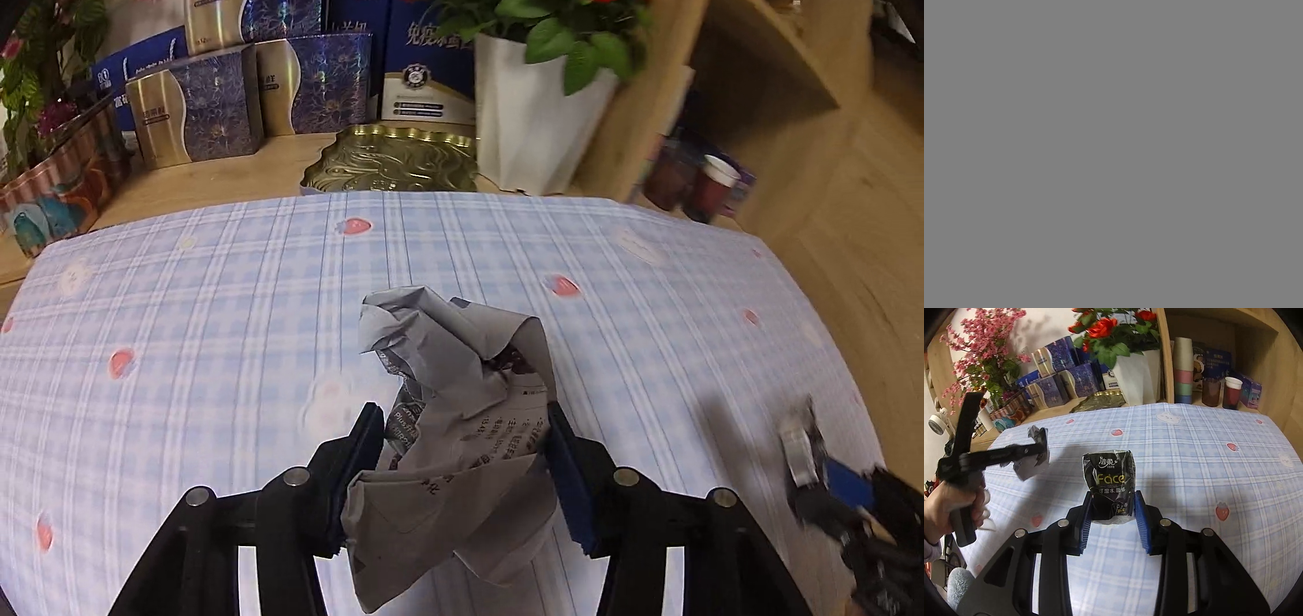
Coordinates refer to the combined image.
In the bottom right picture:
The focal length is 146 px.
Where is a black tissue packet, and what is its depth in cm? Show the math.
Position in the image: (1110, 488)
Edge pixels: (1088, 487), (1134, 486)
Size in the image = sqrt((1134 - 1088)**2 + (487 - 486)**2) = 46 px
Real size ~ 3.8 cm
Depth = focal length * real size / size in the image = 146 * 3.8 / 46 = 12.1 cm
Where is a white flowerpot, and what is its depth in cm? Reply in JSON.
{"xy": [1137, 377], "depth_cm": 37.4}
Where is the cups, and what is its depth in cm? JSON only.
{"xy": [1183, 369], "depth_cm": 33.3}
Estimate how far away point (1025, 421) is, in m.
0.67
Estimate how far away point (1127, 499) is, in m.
0.11
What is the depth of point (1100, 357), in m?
0.30
